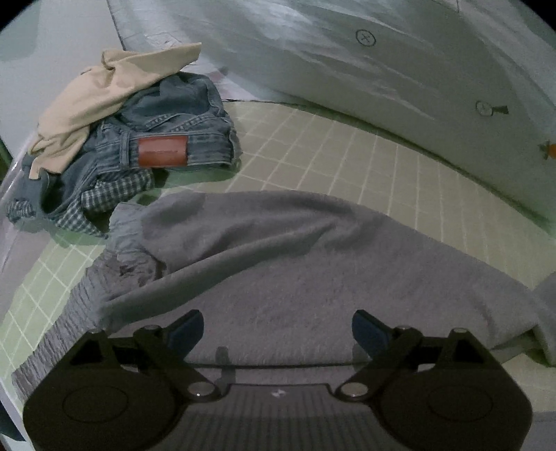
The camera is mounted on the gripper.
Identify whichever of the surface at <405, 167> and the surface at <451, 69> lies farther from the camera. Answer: the surface at <405, 167>
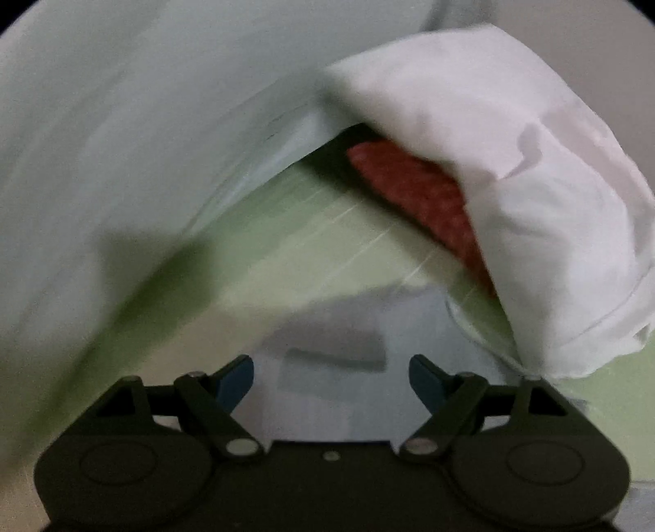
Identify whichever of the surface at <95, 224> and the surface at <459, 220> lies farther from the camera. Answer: the surface at <459, 220>
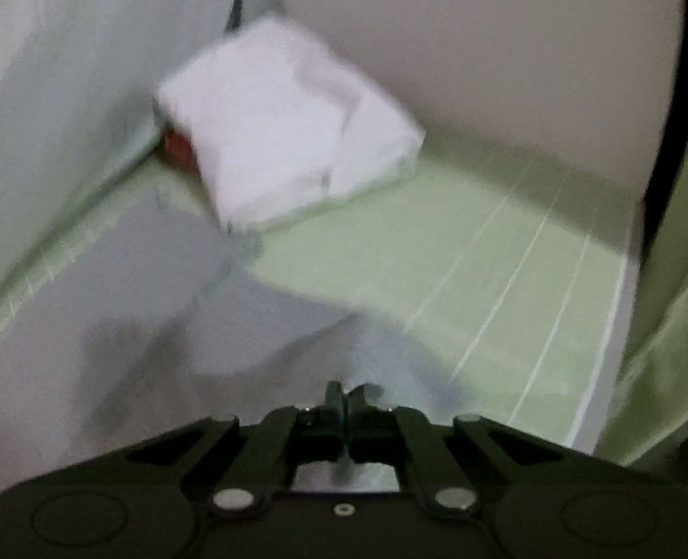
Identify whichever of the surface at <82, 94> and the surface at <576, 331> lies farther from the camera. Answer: the surface at <82, 94>
